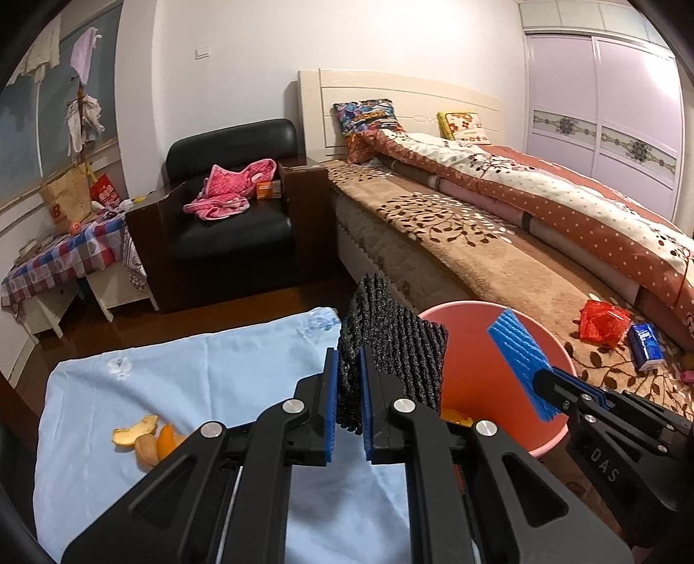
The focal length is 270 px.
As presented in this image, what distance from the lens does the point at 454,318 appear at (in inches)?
13.06

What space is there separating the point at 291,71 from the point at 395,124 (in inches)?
29.91

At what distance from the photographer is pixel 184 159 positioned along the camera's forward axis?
1.193 metres

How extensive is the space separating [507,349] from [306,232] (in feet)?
3.448

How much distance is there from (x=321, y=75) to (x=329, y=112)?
264 mm

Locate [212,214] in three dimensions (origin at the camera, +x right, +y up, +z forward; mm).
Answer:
(-605, 319, 1055)

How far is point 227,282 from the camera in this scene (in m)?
1.118

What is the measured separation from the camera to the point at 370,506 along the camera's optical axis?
0.540 ft

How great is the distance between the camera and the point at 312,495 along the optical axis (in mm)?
177

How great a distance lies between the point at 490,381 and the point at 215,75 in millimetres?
1938

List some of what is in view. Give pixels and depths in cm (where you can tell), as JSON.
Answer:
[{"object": "light blue cloth", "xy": [195, 382], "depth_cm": 26.8}, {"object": "blue sleeve", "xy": [518, 352], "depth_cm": 15.3}, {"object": "pink bucket", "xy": [560, 425]}, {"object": "black armchair", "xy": [230, 226], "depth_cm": 103.7}, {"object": "red net bag", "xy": [605, 321]}, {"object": "black foam net sleeve", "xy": [399, 343]}]

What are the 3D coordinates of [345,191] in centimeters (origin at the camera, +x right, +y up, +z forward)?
(-0.9, 35.3, 96.2)

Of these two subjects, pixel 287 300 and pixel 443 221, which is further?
pixel 287 300

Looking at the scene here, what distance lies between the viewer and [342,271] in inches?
51.36

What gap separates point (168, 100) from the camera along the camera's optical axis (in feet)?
3.505

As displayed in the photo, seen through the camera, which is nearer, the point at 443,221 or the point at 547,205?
the point at 547,205

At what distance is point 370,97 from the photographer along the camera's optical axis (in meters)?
1.396

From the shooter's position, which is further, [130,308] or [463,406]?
[130,308]
